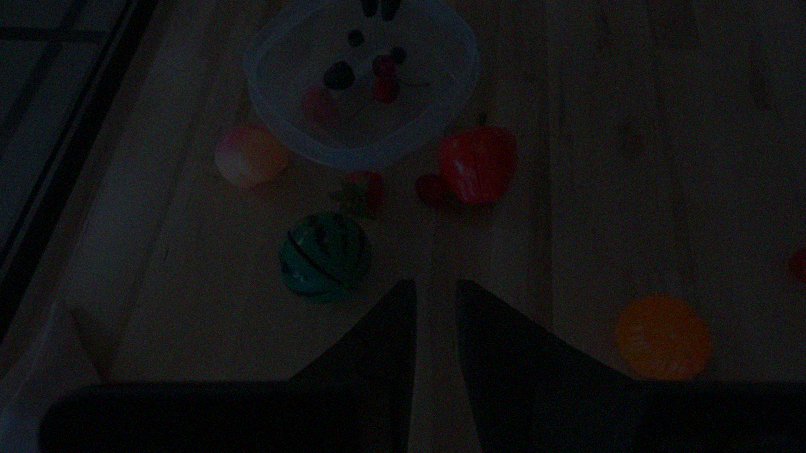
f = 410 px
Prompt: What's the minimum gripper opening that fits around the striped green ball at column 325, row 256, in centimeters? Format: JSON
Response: {"answer_cm": 5.8}

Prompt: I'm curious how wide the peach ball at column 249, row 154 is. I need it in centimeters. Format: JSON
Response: {"answer_cm": 4.9}

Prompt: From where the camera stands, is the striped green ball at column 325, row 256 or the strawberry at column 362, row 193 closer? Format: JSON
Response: {"answer": "striped green ball"}

